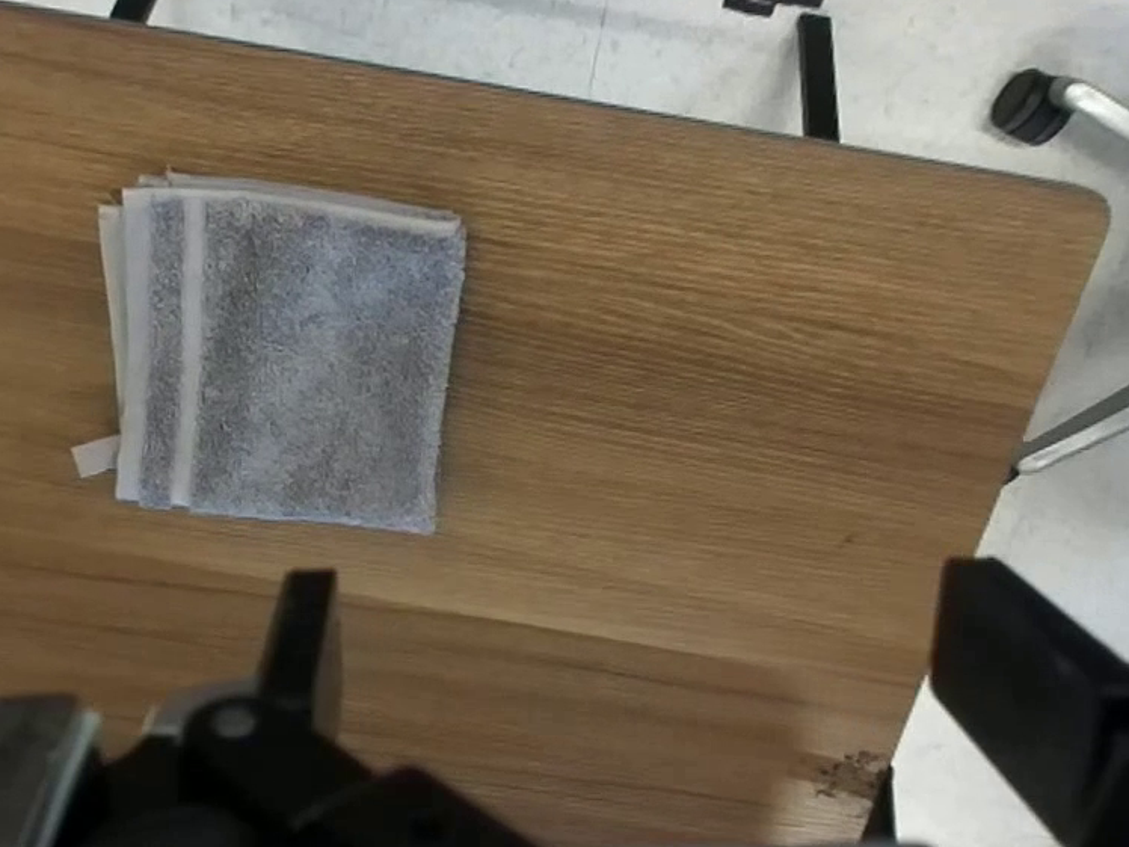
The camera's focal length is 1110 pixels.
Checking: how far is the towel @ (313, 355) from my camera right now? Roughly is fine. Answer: 21 in, roughly.
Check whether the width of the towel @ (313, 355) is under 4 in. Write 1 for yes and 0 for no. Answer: 0
